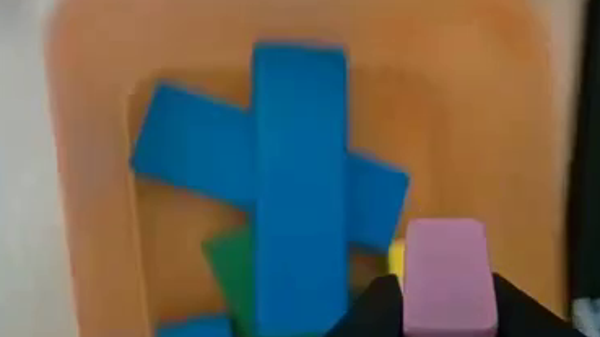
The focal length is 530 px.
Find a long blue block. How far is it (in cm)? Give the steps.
Location: (298, 72)
Endpoints: (299, 47), (301, 334)
Span in the image = sqrt((301 - 299)**2 + (334 - 47)**2) = 287 px
Physical span ~ 8.1 cm
Distance = focal length * physical span / span in the image = 530 * 8.1 / 287 = 15.0 cm
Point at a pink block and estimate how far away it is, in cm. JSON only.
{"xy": [451, 293], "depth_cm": 8.6}
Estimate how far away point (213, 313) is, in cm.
16.8
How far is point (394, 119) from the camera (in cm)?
19.1
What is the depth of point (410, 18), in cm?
19.1
